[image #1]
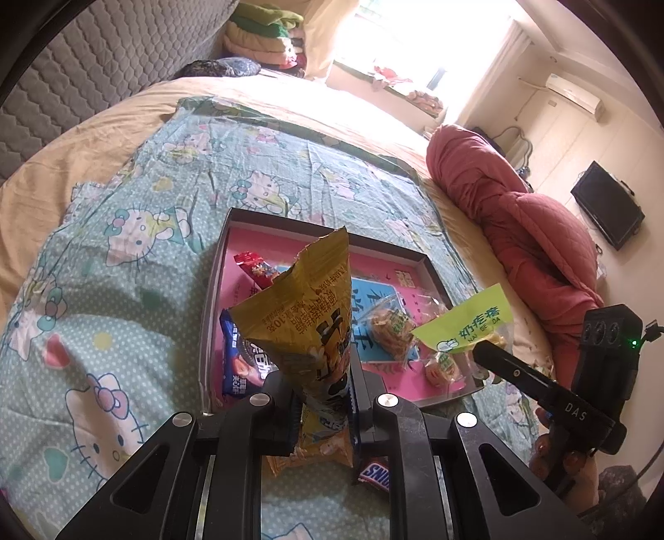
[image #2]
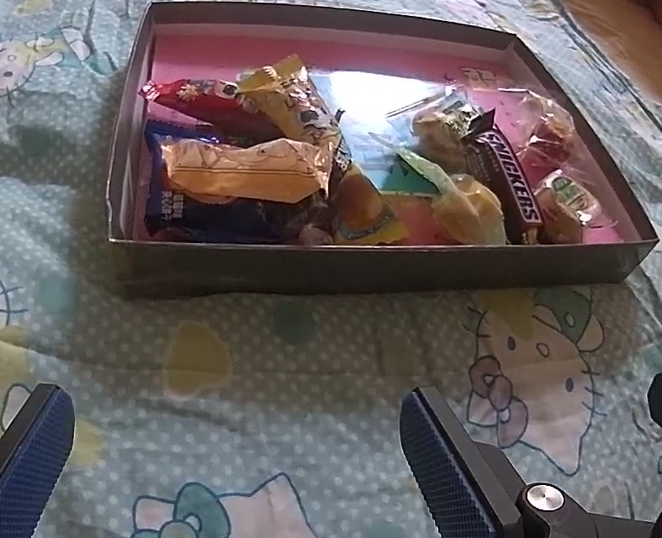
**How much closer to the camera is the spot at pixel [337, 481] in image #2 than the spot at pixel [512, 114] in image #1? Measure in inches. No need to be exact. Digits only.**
72

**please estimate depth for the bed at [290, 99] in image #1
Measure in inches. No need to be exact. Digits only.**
30

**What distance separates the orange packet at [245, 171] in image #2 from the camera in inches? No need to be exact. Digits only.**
8

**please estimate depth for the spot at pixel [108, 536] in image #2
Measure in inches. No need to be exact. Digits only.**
6

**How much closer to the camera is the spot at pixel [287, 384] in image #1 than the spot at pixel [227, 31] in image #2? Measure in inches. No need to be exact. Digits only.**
10

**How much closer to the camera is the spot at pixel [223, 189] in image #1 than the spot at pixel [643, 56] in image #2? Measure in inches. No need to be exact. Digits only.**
9

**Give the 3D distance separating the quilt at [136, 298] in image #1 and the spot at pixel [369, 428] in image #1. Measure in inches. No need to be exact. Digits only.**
9

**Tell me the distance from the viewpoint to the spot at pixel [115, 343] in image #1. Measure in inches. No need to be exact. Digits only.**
6

